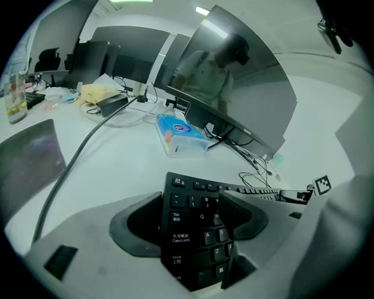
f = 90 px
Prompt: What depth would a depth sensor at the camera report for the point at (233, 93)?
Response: 212 millimeters

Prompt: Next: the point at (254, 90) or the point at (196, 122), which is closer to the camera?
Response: the point at (254, 90)

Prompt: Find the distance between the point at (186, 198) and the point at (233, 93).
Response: 281 millimeters

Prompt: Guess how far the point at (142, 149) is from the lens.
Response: 157 millimeters

